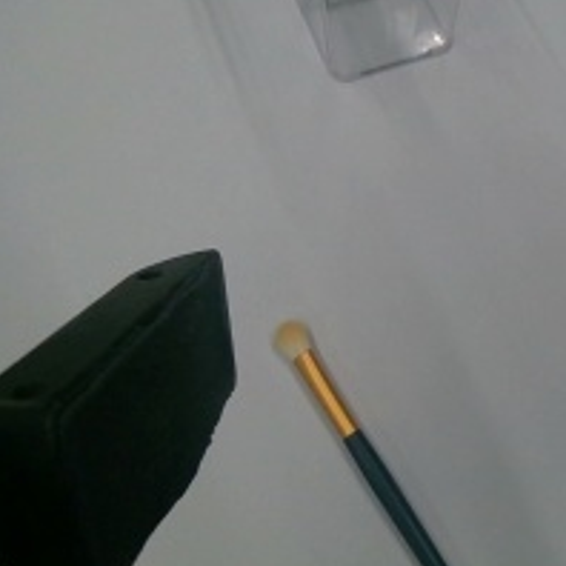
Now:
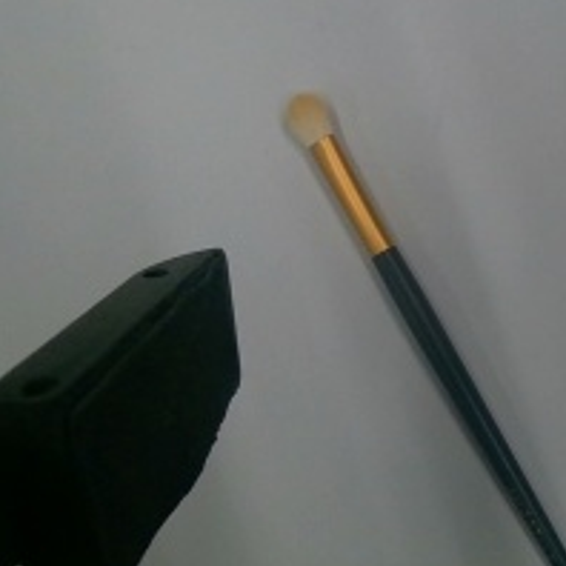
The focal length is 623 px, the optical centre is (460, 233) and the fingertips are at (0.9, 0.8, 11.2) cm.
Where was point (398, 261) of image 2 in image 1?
[364, 441]
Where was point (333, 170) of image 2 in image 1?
[311, 376]
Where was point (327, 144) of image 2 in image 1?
[306, 357]
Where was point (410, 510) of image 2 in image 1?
out of view
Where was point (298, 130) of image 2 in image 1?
[285, 348]
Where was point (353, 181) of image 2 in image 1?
[327, 383]
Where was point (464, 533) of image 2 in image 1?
out of view
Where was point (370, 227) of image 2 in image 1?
[340, 415]
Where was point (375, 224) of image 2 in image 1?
[345, 413]
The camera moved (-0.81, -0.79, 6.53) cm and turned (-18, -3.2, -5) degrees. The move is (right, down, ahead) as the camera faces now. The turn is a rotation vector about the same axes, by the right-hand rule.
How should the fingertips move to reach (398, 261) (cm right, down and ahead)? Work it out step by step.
Match in image 1: (364, 441)
Lens distortion: small, but there's too little parallax to triangulate reliably
Depth ≈ 16.6 cm
Right of the camera = (x - centre x) · depth / focal length = (398 - 460) · 16.6 / 623 = -1.7 cm
Down from the camera = (y - centre y) · depth / focal length = (261 - 233) · 16.6 / 623 = 0.7 cm
From the fingertips = (right, down, depth) - fingertips = (-1.7, 0.7, 16.6) - (0.9, 0.8, 11.2) = (-2.6, -0.1, 5.4) cm
If I closed now, would that point be between the fingertips? no
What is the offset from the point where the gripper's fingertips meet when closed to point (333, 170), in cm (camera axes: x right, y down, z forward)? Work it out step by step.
Match in image 1: (311, 376)
Lens distortion: small, but there's too little parallax to triangulate reliably
Depth ≈ 16.5 cm
Right of the camera = (x - centre x) · depth / focal length = (333 - 460) · 16.5 / 623 = -3.4 cm
Down from the camera = (y - centre y) · depth / focal length = (170 - 233) · 16.5 / 623 = -1.7 cm
From the fingertips = (right, down, depth) - fingertips = (-3.4, -1.7, 16.5) - (0.9, 0.8, 11.2) = (-4.3, -2.5, 5.3) cm
If I closed now, would that point be between the fingertips? no
